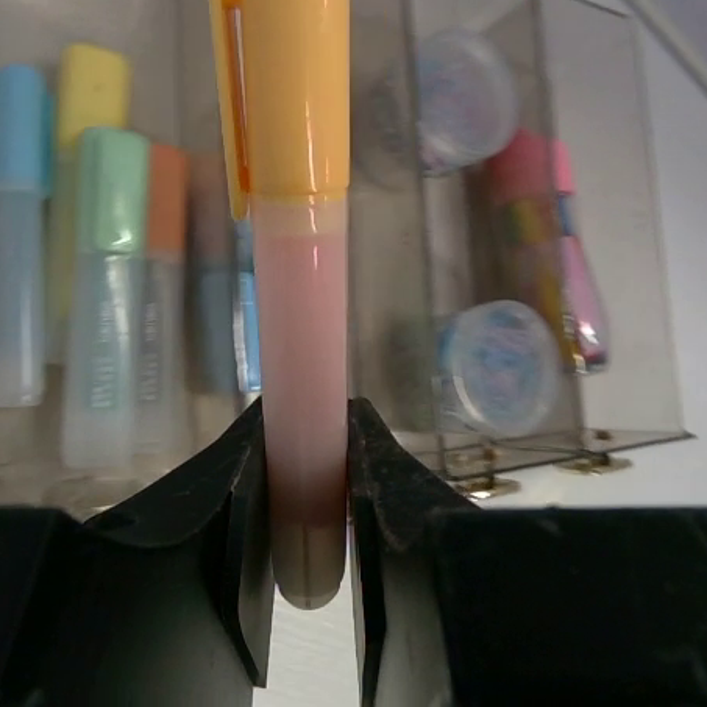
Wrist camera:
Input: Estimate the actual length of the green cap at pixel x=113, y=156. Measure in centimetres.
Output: 4.3 centimetres.
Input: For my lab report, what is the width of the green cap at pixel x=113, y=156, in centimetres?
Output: 2.3 centimetres.
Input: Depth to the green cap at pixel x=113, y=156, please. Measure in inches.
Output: 8.2 inches.
